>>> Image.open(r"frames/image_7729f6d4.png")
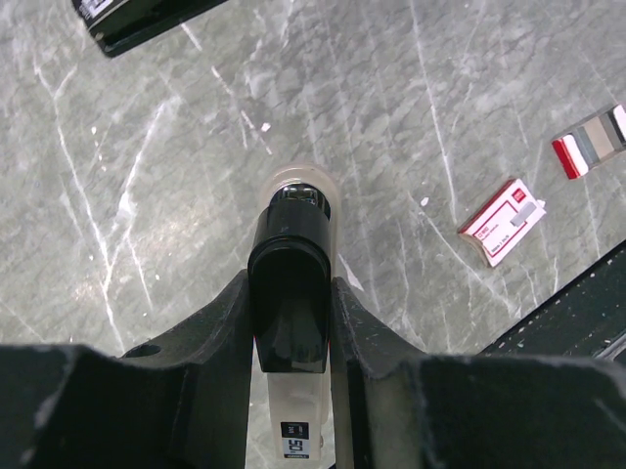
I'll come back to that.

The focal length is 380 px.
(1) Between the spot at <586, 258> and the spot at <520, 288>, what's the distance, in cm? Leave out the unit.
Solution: 6.9
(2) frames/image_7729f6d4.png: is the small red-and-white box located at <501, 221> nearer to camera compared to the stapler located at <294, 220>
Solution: No.
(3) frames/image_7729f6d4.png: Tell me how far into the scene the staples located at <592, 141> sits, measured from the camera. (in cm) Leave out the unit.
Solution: 33.1
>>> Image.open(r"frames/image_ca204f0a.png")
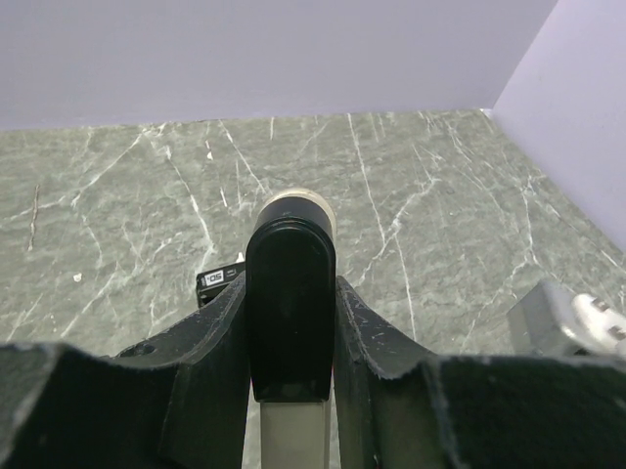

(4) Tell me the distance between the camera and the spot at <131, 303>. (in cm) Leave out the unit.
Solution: 40.5
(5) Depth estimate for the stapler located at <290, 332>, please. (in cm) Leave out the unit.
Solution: 11.9
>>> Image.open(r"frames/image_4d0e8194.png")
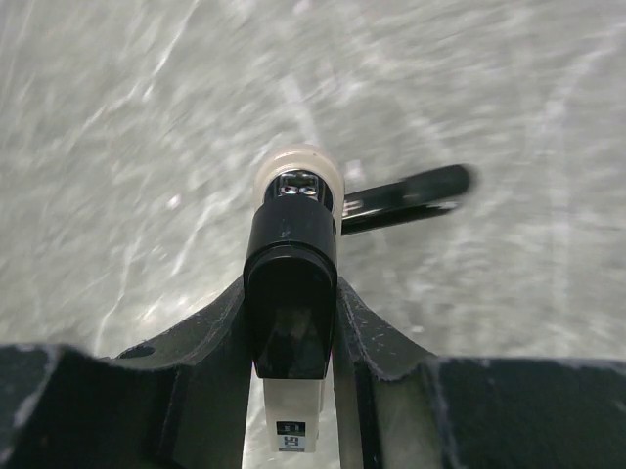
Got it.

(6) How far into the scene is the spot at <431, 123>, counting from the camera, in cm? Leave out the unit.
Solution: 39.4
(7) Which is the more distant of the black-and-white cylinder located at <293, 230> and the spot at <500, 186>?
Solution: spot at <500, 186>
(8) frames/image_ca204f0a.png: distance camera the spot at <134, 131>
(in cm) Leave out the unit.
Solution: 57.7
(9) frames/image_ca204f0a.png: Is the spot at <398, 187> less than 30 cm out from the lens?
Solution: No.
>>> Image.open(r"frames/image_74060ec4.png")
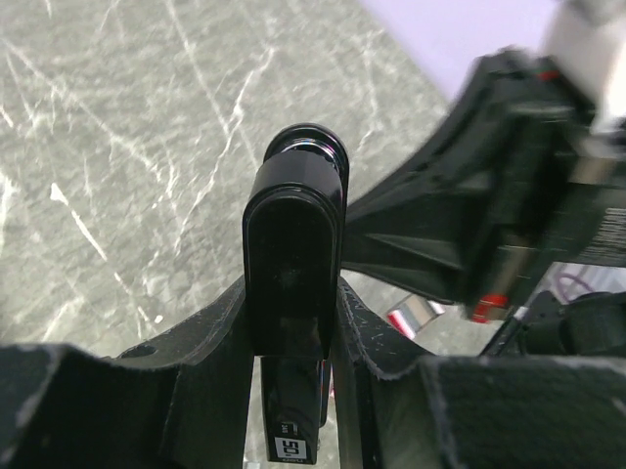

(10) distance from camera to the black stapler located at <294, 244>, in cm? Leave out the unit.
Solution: 10.8
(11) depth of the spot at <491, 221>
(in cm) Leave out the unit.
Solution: 14.9
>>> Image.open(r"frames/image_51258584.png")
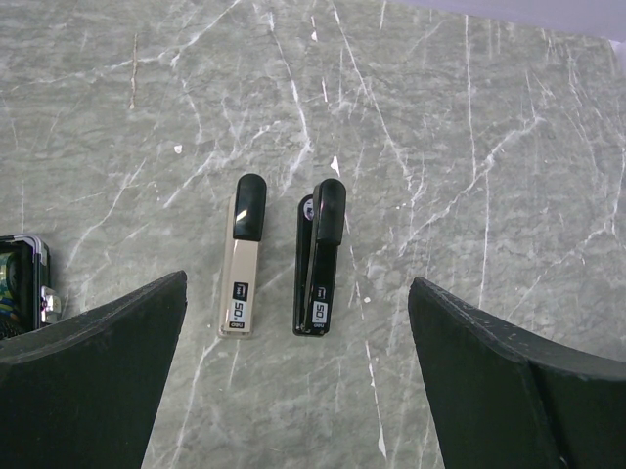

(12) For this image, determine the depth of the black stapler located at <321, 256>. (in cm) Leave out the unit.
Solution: 35.8
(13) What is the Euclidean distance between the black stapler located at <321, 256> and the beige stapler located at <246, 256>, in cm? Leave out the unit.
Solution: 6.9
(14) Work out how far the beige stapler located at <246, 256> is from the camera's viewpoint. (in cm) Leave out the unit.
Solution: 34.0
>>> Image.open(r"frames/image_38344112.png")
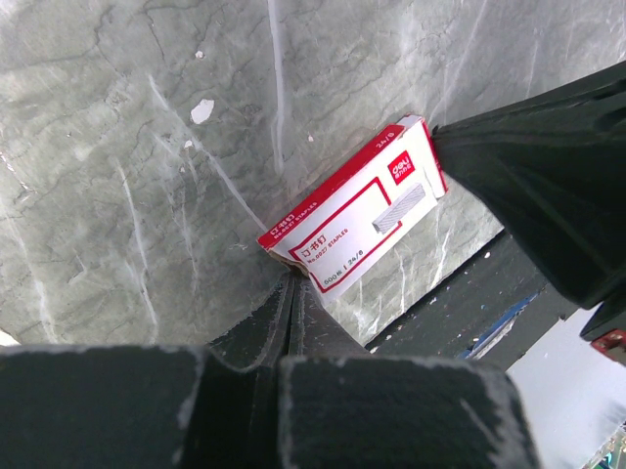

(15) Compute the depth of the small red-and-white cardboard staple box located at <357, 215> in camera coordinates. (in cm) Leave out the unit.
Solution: 14.1
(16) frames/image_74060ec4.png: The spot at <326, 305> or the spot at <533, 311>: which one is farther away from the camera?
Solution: spot at <533, 311>
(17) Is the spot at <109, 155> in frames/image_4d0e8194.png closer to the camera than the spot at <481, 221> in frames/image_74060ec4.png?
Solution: No.
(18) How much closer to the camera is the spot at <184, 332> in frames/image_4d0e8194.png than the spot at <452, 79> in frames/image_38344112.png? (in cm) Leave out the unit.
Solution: 6.5
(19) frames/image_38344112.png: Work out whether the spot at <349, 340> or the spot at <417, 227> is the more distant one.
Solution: spot at <417, 227>
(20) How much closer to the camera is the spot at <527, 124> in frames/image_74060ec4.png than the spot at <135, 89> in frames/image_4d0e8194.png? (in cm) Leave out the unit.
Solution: 26.1
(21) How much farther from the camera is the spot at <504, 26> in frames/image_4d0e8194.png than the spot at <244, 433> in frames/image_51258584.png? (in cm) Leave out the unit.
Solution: 8.5
